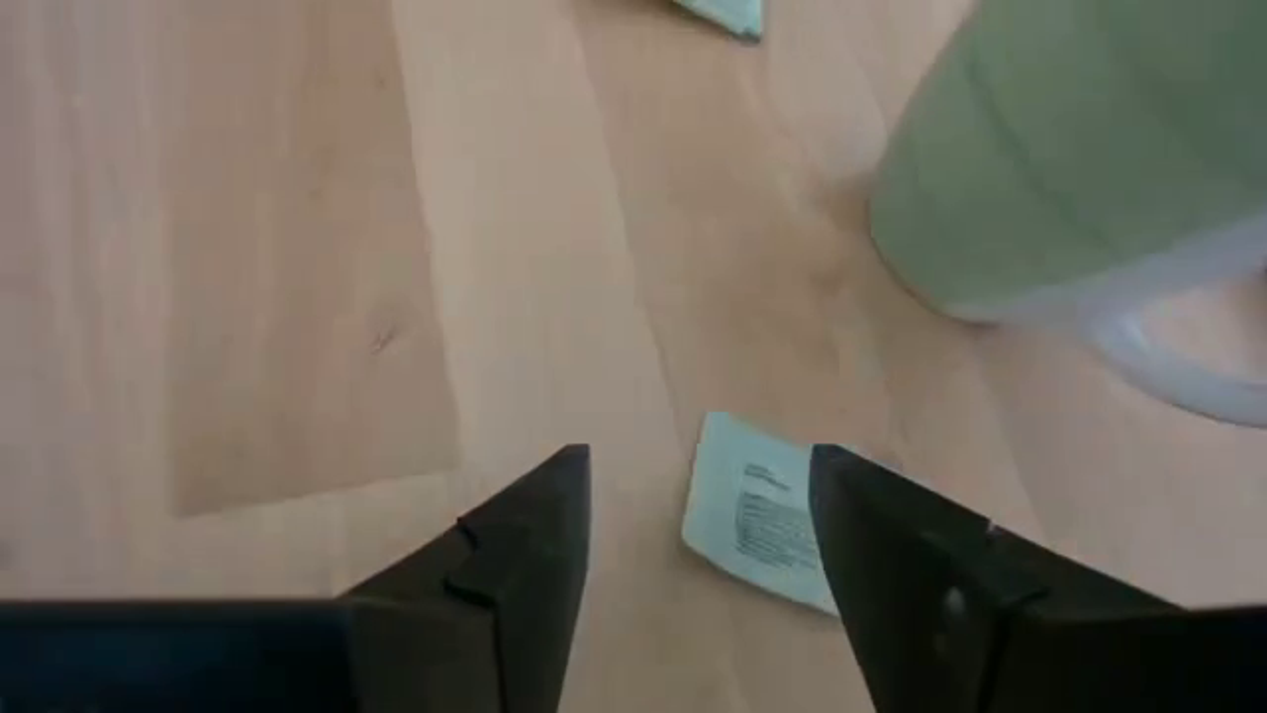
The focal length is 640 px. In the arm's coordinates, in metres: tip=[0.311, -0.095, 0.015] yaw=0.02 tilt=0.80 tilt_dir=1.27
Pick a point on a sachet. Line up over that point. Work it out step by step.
Sachet: pixel (759, 513)
Where the gripper would land: (650, 496)
Error right in the image ≈ 0.024 m
Error up in the image ≈ -0.002 m
Image right, in the arm's axes = (cos(yaw), sin(yaw)) = (cos(0.02), sin(0.02)) = (1.000, 0.020)
Image up, in the arm's axes = (-sin(yaw), cos(yaw)) = (-0.020, 1.000)
Move = error right · image right + error up · image up = 0.024 · (1.000, 0.020) + (-0.002) · (-0.020, 1.000) = (0.024, -0.002) m
Target = tip + move = (0.311, -0.095) + (0.024, -0.002) = (0.335, -0.097) m
Distance to move = √(0.024² + (-0.002)²) = 0.024 m
Lined up to begin with (within 0.02 m)? 0.024 ≥ 0.02, so no
